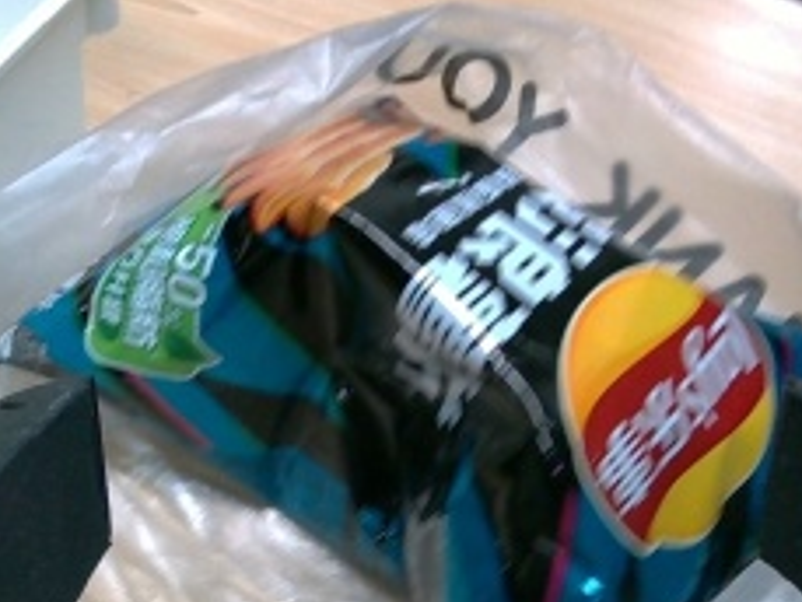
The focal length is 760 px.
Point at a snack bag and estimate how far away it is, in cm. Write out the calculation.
Location: (390, 330)
Opposite edges: (197, 190), (716, 588)
Apparent span = √((716 − 197)² + (588 − 190)²) = 654 px
True span ≈ 15.3 cm
Depth = focal length × true span / apparent span = 760 × 15.3 / 654 = 17.8 cm
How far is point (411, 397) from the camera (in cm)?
17.2
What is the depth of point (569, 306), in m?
0.151
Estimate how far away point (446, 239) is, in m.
0.158
